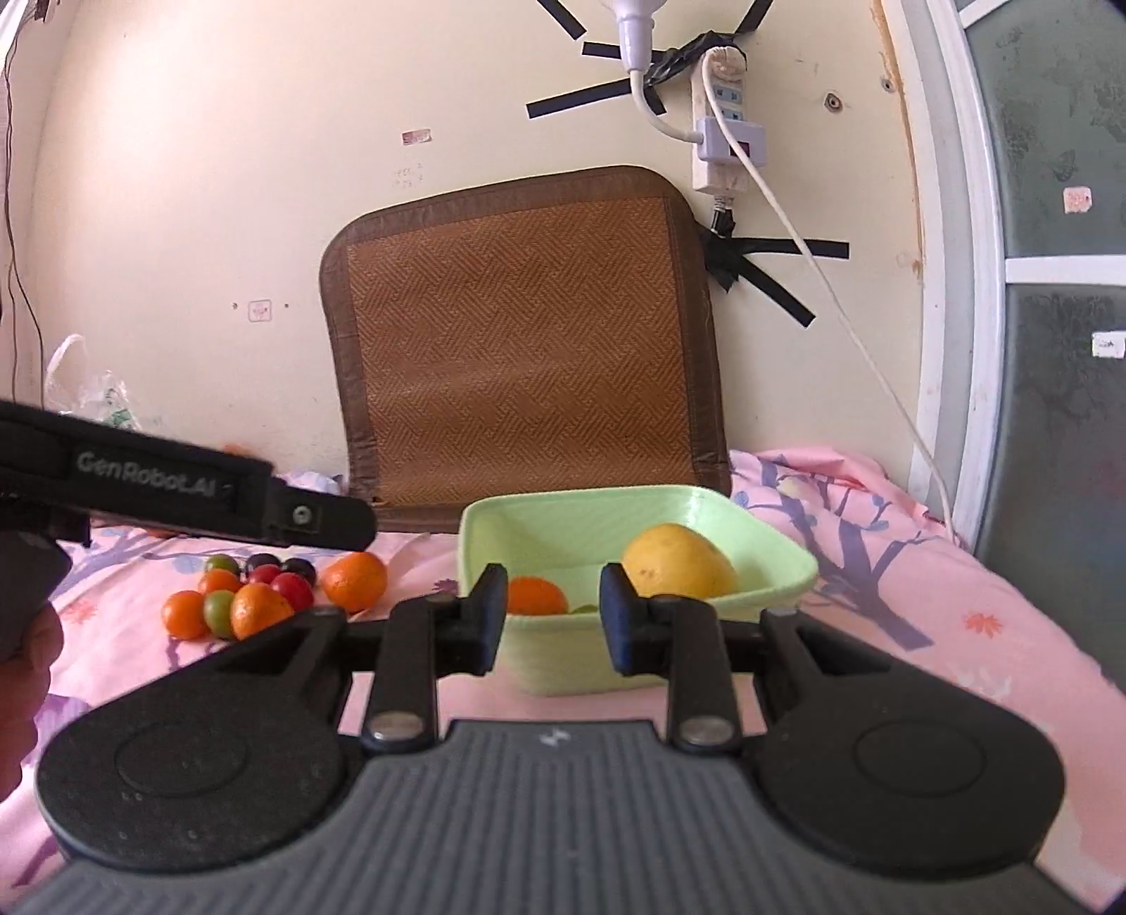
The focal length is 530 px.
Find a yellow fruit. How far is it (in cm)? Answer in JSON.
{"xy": [670, 557], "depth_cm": 23.9}
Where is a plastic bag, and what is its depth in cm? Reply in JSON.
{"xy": [99, 398], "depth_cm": 45.3}
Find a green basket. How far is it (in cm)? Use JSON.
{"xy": [561, 538], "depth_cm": 35.9}
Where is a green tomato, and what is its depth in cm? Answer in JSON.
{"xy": [217, 604], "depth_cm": 25.2}
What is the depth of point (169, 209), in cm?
49.9
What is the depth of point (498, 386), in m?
0.505
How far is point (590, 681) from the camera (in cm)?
21.9
